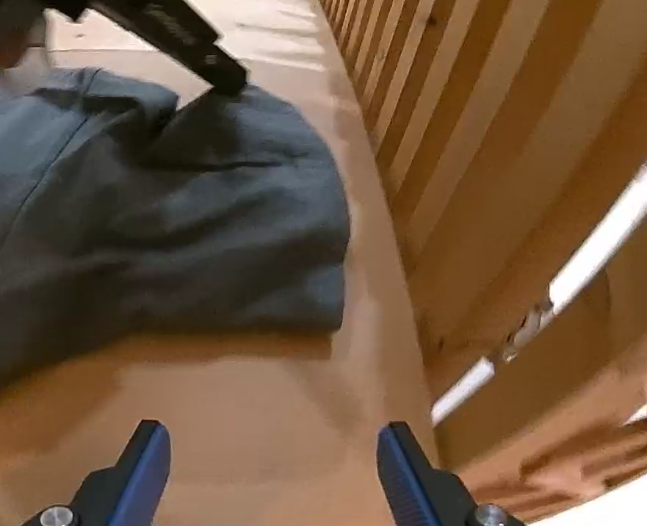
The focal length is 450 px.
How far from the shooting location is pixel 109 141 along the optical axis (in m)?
0.191

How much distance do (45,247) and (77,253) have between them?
0.048 feet

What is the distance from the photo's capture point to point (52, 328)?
6.19 inches

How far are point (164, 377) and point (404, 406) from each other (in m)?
0.104

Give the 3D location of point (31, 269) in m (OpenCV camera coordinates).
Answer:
(-0.118, 0.000, 0.156)

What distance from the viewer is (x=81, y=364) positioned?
162mm

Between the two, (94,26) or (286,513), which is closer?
(286,513)

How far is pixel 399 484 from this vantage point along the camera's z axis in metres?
0.096

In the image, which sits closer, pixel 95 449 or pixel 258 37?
pixel 95 449

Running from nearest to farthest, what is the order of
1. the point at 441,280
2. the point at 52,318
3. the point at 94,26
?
the point at 52,318 → the point at 441,280 → the point at 94,26

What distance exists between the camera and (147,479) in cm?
8.8

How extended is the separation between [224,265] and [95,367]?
0.069m

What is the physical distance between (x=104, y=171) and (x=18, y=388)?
0.104 m

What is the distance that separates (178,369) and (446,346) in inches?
4.61

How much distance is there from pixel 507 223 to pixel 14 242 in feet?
0.660

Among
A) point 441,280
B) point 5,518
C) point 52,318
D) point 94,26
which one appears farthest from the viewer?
point 94,26

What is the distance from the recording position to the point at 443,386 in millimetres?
191

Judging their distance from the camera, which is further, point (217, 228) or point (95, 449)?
point (217, 228)

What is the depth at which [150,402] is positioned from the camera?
0.529 feet

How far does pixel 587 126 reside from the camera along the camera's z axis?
0.122 metres

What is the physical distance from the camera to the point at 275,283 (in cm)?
19.6

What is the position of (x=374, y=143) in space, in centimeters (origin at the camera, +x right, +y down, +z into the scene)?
(3.8, -8.6, 31.7)

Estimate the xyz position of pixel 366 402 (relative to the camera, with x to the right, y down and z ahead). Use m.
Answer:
(0.020, 0.060, 0.187)
